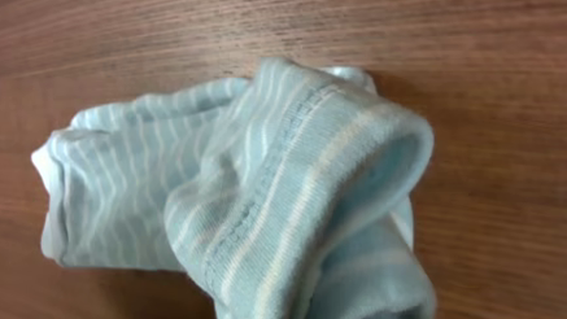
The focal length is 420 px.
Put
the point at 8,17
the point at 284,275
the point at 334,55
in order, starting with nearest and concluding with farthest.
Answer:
1. the point at 284,275
2. the point at 334,55
3. the point at 8,17

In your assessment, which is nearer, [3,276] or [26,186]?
[26,186]

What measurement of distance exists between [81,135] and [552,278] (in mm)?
231

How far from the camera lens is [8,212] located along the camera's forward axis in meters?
0.316

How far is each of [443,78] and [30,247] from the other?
30.2 centimetres

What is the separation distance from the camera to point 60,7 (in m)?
0.254

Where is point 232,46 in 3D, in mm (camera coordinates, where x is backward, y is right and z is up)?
(-192, -22, 50)

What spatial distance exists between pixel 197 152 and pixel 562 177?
0.481ft

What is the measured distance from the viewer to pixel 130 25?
0.225 m

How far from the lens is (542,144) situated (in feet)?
0.434

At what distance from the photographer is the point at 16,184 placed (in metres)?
0.305

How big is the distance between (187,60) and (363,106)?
0.478 ft

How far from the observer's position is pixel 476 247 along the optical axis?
0.477ft

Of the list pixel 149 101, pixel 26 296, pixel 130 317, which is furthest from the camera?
pixel 26 296

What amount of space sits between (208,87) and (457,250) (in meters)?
0.128

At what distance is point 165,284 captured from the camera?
234mm

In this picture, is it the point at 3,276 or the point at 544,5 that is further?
the point at 3,276

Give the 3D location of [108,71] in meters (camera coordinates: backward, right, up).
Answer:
(-0.238, -0.096, 0.048)

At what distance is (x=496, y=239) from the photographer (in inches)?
5.58

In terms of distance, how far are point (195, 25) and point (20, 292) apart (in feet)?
0.855

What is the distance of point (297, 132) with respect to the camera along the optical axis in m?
0.083

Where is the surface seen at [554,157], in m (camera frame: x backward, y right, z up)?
(-0.131, 0.087, 0.001)

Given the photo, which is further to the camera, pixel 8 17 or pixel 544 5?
pixel 8 17
